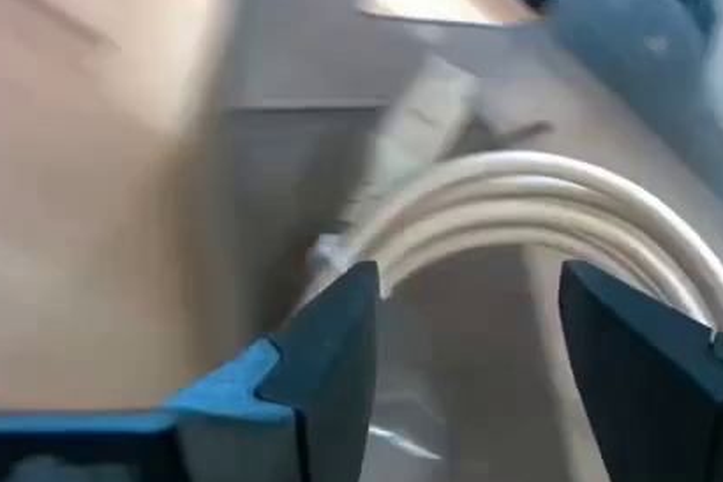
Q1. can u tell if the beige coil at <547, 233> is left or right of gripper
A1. Right.

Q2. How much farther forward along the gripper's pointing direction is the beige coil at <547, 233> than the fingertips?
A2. 5.8 centimetres.

